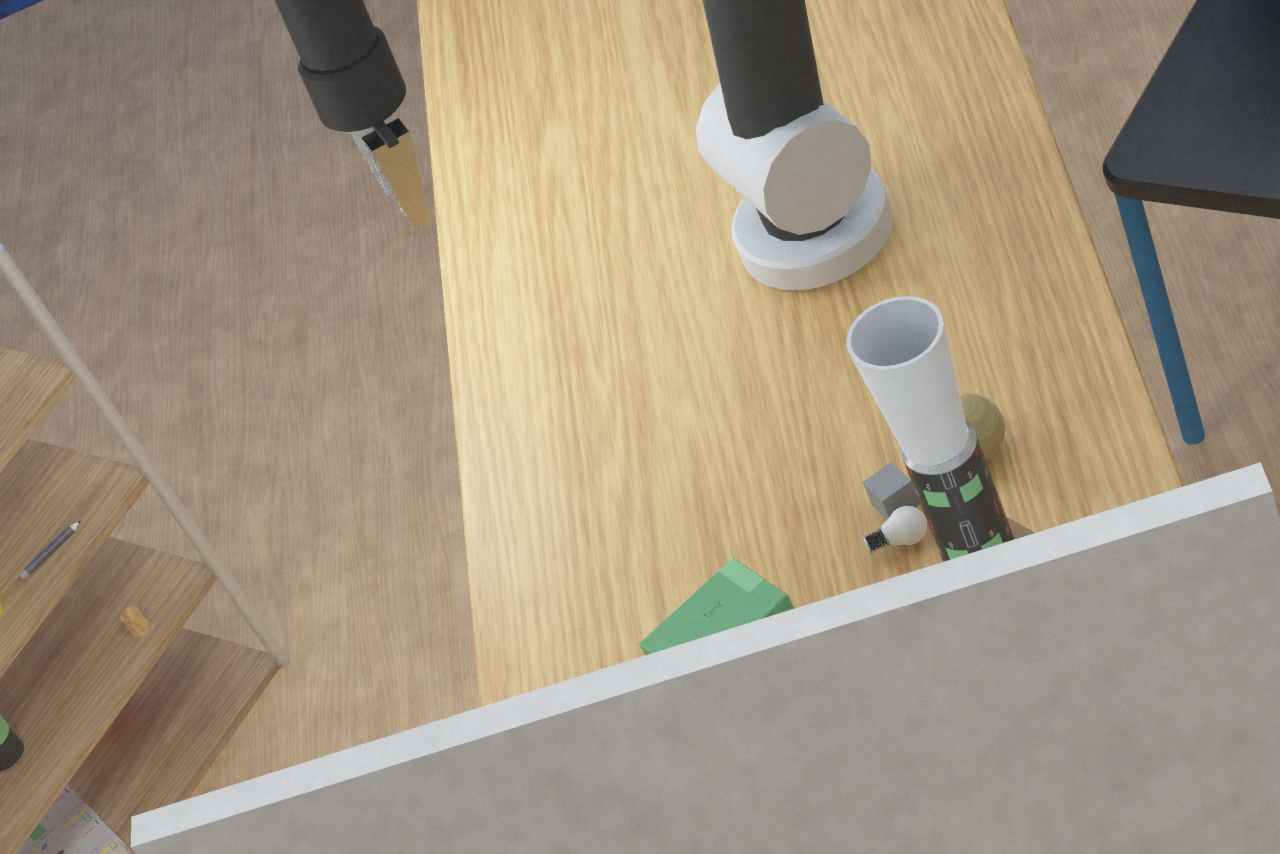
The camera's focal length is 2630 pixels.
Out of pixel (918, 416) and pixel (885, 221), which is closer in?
The closer one is pixel (918, 416).

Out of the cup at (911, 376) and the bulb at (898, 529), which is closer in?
The closer one is the cup.

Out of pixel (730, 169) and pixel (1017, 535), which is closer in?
The closer one is pixel (1017, 535).

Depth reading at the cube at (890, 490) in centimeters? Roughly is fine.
Looks like 210 centimeters.

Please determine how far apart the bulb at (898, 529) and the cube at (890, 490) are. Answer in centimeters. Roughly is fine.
My estimate is 4 centimeters.

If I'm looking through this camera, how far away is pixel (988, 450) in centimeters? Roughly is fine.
Close to 210 centimeters.

